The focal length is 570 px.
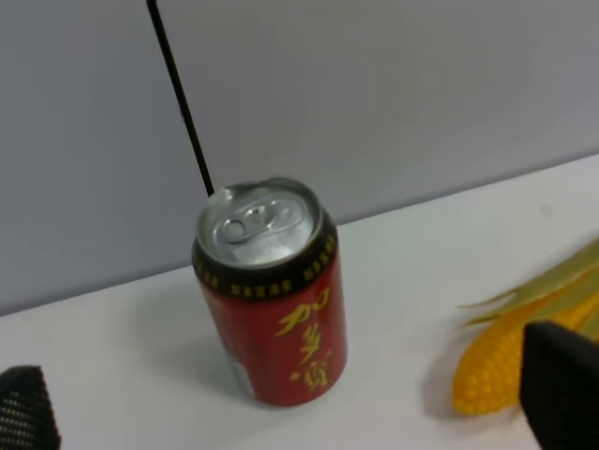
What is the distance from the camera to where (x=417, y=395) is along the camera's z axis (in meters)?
0.30

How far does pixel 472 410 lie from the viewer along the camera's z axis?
0.891 feet
